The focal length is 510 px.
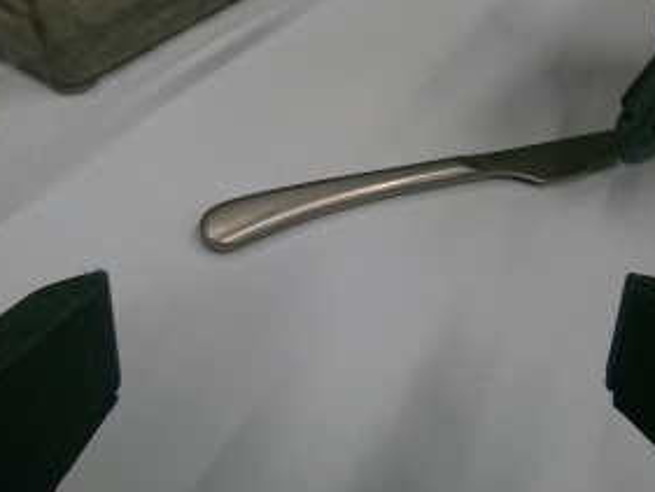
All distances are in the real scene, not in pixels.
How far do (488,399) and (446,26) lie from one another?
0.23 m

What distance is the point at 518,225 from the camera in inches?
7.84

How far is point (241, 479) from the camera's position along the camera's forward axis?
0.416 feet

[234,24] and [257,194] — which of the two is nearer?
[257,194]

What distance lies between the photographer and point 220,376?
0.469ft

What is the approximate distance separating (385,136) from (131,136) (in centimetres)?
10.6

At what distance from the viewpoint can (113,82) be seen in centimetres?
21.9

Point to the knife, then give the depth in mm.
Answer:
[383, 187], 195 mm

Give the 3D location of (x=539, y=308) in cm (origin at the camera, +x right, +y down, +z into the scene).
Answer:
(7.3, 2.2, 17.5)

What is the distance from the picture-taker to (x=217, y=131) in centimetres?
20.9

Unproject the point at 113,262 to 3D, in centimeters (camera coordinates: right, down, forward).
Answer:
(-6.9, 0.5, 16.2)

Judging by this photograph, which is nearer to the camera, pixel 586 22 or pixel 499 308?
pixel 499 308

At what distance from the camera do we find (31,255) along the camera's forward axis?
0.16 metres

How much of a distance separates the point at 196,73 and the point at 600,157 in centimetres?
18.6

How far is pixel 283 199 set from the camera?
0.18 meters

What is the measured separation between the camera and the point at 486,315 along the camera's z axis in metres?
0.17

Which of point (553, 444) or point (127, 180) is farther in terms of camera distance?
point (127, 180)

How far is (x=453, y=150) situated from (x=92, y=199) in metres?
0.15
